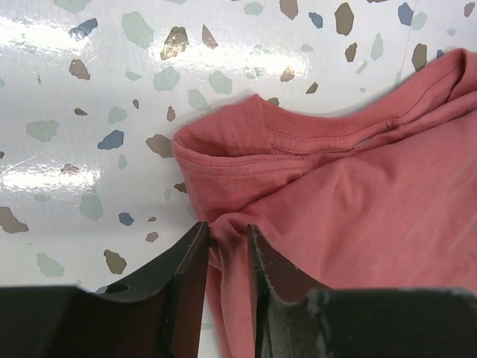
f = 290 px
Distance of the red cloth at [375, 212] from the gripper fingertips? 0.107 m
